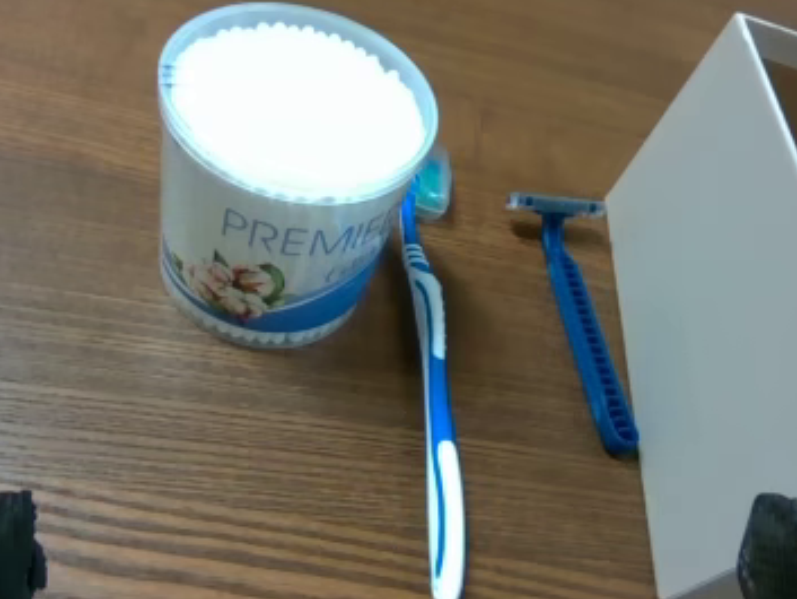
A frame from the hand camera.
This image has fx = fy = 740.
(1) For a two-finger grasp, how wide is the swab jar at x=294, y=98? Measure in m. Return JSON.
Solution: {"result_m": 0.071}
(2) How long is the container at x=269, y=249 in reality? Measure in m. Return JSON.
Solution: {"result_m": 0.108}
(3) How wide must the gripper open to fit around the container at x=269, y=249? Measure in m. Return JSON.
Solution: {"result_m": 0.071}
